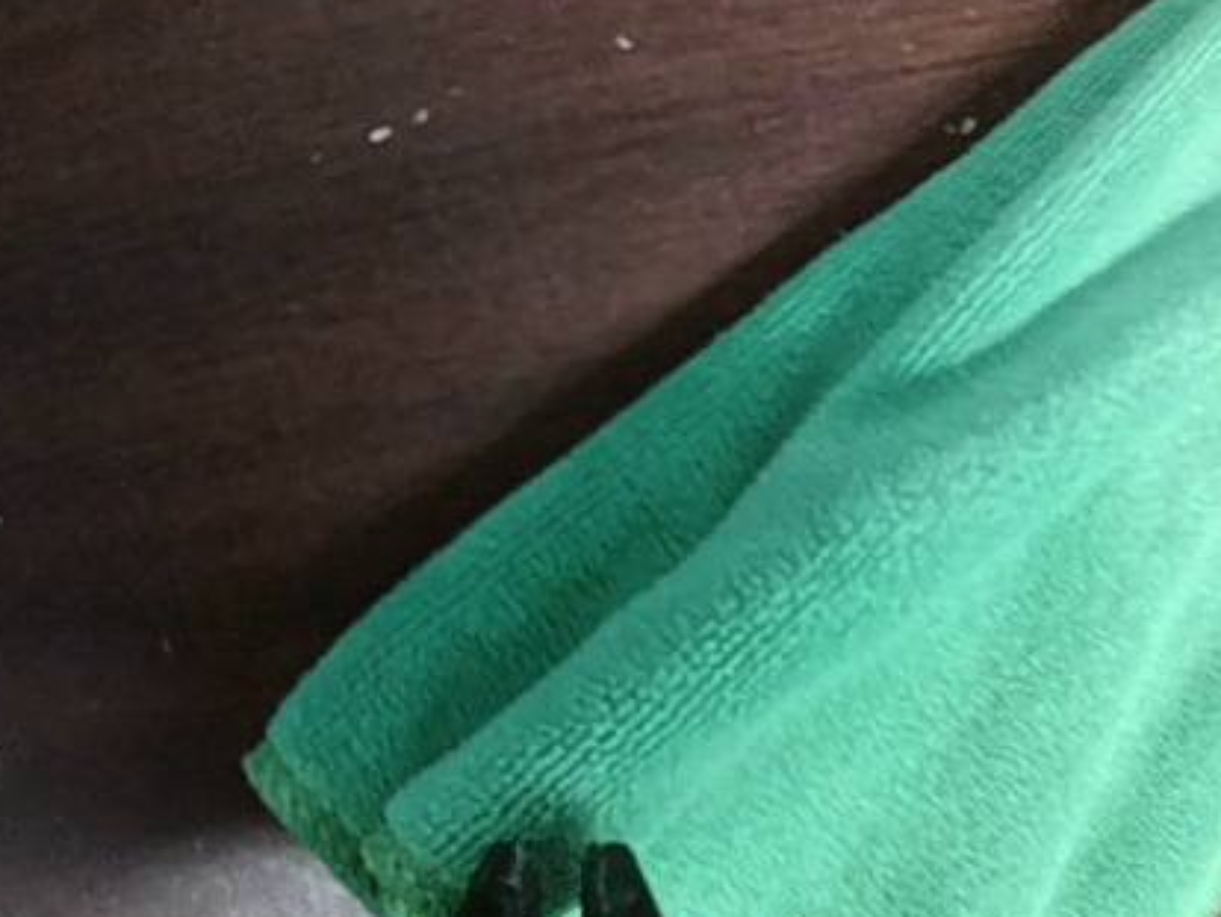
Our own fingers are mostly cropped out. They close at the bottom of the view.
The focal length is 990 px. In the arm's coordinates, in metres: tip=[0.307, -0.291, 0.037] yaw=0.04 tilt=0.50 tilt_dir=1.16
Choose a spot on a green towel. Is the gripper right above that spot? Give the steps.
Green towel: pixel (965, 617)
Where the gripper would land: (503, 782)
Gap right in the image ≈ 0.060 m
Gap up in the image ≈ 0.021 m
Image right, in the arm's axes = (cos(yaw), sin(yaw)) = (cos(0.04), sin(0.04)) = (0.999, 0.040)
Image up, in the arm's axes = (-sin(yaw), cos(yaw)) = (-0.040, 0.999)
Move = gap right × image right + gap up × image up = 0.060 × (0.999, 0.040) + 0.021 × (-0.040, 0.999) = (0.059, 0.023) m
Target = tip + move = (0.307, -0.291) + (0.059, 0.023) = (0.366, -0.268) m
Length of the move = √(0.059² + 0.023²) = 0.063 m
Lined up (within 0.02 m)? 0.063 ≥ 0.02, so no
